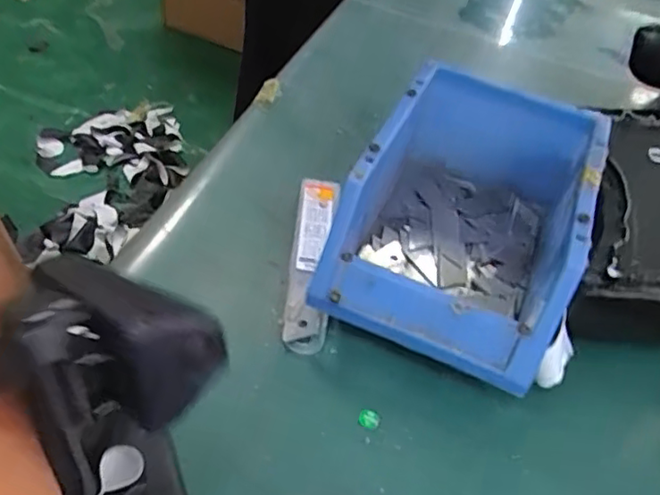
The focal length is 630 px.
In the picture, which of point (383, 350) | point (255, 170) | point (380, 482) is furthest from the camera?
point (255, 170)

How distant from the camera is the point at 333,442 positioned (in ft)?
0.97

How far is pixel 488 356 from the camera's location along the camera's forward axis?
303mm

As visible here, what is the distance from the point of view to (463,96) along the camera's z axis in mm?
393

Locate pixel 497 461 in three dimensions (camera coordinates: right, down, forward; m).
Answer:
(0.080, 0.102, 0.300)

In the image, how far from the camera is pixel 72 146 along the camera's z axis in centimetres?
143.9

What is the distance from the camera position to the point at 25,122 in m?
1.56

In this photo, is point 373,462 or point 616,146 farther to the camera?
point 616,146

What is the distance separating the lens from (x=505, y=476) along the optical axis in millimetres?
294

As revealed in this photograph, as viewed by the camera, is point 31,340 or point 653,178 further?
point 653,178

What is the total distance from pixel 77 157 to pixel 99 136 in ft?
0.29

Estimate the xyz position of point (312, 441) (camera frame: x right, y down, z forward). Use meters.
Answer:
(-0.008, 0.092, 0.295)

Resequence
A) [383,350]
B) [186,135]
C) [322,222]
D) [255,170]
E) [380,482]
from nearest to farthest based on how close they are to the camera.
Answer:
[380,482] < [383,350] < [322,222] < [255,170] < [186,135]

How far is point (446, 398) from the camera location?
0.32m

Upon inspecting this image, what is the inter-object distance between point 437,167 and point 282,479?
0.24 meters

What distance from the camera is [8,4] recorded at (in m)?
1.81

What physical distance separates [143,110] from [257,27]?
1.866 ft

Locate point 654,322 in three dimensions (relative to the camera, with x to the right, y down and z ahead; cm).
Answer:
(17.0, 3.9, 33.5)

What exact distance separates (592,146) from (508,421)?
16.0 cm

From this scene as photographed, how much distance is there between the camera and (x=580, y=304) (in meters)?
0.33

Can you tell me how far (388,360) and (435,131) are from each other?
164 mm

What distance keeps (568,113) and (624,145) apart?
5.1 cm

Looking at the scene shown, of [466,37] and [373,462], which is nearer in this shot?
[373,462]
